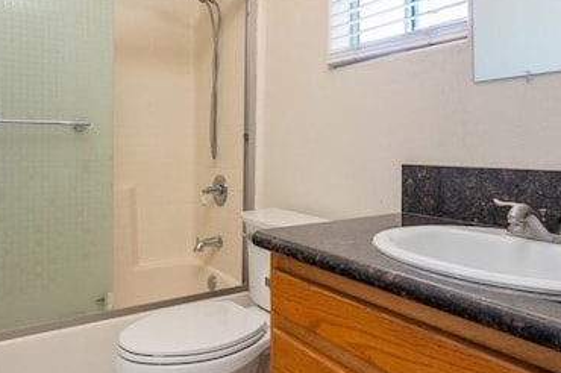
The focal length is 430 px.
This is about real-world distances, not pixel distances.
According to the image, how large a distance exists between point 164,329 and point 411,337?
88 cm

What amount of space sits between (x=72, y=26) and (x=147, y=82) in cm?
76

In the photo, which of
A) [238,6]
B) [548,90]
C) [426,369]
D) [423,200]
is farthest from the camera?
[238,6]

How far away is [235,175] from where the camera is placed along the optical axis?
2125 millimetres

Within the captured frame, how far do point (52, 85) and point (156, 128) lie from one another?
849mm

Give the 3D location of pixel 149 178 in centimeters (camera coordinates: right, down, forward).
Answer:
(-76, -6, 245)

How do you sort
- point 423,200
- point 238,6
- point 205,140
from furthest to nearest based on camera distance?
point 205,140, point 238,6, point 423,200

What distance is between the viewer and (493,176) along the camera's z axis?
1041mm

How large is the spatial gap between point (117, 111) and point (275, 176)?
105 centimetres

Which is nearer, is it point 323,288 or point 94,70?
point 323,288

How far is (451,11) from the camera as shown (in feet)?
3.77

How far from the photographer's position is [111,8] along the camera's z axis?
1.71 meters

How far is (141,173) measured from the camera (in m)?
2.42

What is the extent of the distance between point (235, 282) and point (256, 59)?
1.07m

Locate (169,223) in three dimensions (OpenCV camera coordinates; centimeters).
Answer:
(-66, 21, 254)

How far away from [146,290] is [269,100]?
1.23 m

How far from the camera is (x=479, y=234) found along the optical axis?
3.10ft

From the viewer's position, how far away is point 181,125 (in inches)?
99.8

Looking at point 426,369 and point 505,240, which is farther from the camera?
point 505,240

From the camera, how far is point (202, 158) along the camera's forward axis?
8.15 feet

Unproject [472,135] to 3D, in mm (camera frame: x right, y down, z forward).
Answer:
(498, -136, 1113)

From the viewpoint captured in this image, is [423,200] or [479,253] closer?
[479,253]

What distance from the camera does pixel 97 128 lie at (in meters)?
1.73
